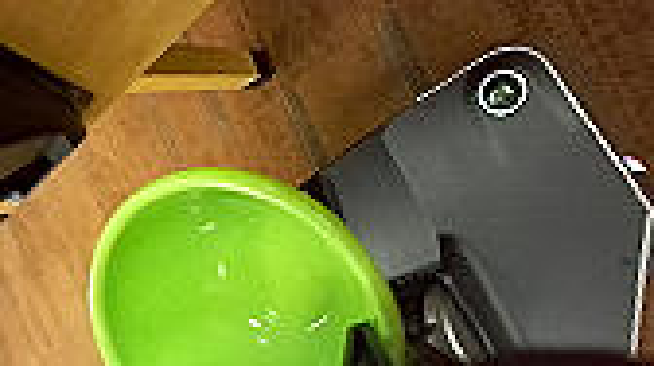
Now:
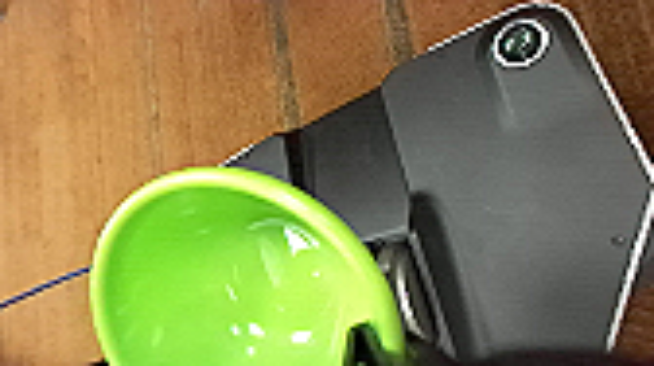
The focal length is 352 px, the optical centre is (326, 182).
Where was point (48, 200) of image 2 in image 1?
hidden
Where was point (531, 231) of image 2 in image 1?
[546, 256]
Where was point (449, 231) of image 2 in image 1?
[475, 266]
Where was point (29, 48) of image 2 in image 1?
hidden
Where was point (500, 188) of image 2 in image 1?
[511, 223]
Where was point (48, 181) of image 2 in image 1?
hidden
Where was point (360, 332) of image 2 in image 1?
on the gripper
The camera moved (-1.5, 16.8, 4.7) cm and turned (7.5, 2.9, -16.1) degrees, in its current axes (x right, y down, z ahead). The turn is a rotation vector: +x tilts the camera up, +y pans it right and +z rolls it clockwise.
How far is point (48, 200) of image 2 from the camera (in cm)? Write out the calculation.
Same point in image 1: hidden, so can't triangulate
Depth by eye: about 138.0 cm
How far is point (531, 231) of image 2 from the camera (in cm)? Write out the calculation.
Same point in image 1: (546, 256)
Lens distortion: small
With the camera's turn undone = (546, 256) rotated by (-7.5, -2.9, 16.1) degrees = (496, 360)
Parallax in y = 360 - 231 = 129 px
Pixels from centre = 360 - 182 = 178 px
Depth = (focal length * move down - pixels from centre * move ahead) / parallax = (352 * 16.8 - 178 * 4.7) / 129 = (5913.6 - 836.6) / 129 = 5077 / 129 = 39.4 cm
